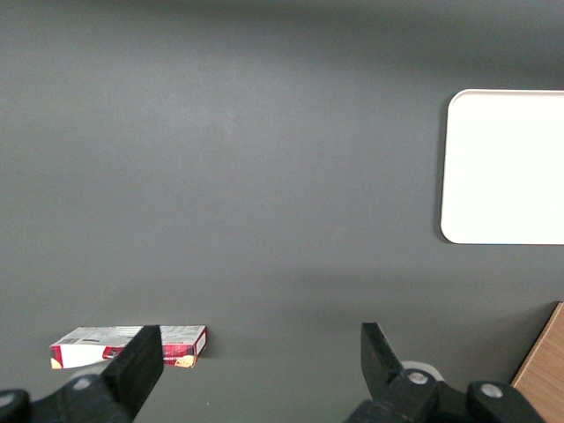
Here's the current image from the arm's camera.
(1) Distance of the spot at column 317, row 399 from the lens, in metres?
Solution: Estimated at 0.650 meters.
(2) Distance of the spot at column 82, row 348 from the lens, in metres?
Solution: Estimated at 0.540 meters.
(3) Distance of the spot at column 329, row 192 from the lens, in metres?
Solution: Estimated at 0.604 meters.
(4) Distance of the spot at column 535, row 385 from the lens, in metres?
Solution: Estimated at 0.601 meters.
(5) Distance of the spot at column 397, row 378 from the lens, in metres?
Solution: Estimated at 0.105 meters.
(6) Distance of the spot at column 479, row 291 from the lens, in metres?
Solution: Estimated at 0.628 meters.
